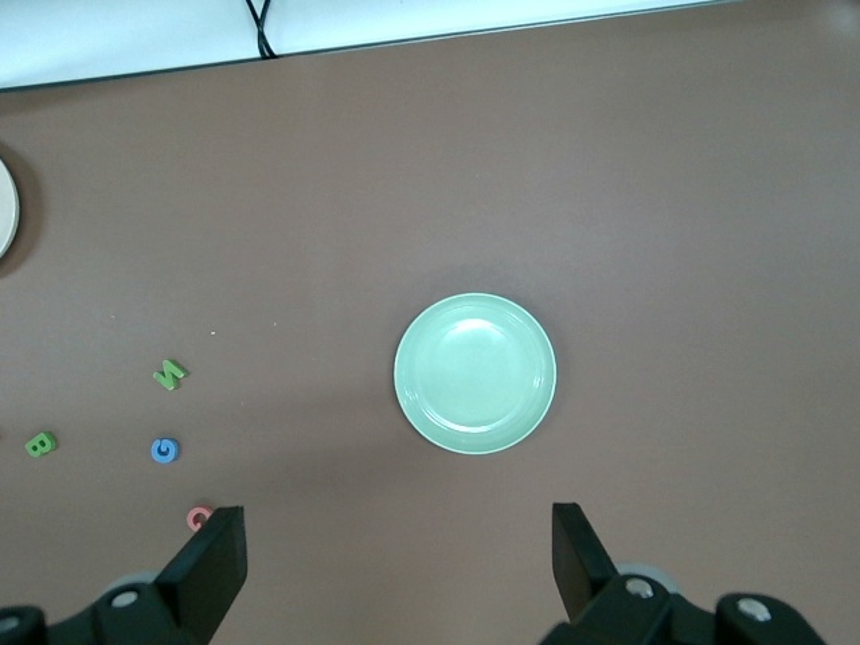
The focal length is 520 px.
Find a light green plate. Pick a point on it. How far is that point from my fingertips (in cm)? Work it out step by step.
Where the fingertips would meet: at (398, 513), depth ≈ 16.4 cm
Light green plate: at (476, 359), depth ≈ 65.4 cm
Forward = object depth - fingertip depth = 65.4 - 16.4 = 49.0 cm
Right of the fingertips ≈ 6.5 cm
Down from the fingertips ≈ -1.6 cm
Straight-line distance = √(forward² + right² + down²) = √(49.0² + 6.5² + (-1.6)²) = 49.5 cm
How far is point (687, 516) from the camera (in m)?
0.657
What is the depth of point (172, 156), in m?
0.664
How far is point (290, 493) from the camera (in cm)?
66.8
